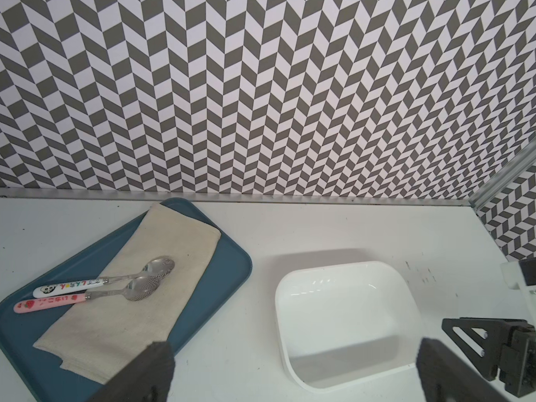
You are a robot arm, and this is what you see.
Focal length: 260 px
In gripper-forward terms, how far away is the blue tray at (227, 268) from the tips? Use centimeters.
30 cm

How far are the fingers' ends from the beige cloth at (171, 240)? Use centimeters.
40 cm

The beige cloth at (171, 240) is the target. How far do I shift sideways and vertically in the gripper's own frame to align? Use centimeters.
18 cm left, then 19 cm down

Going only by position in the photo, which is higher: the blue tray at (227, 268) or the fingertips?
the blue tray at (227, 268)

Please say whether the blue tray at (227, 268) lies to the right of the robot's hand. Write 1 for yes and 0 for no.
0

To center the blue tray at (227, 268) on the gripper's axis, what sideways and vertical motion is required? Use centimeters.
8 cm left, then 25 cm down

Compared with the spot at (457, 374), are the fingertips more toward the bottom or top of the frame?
top

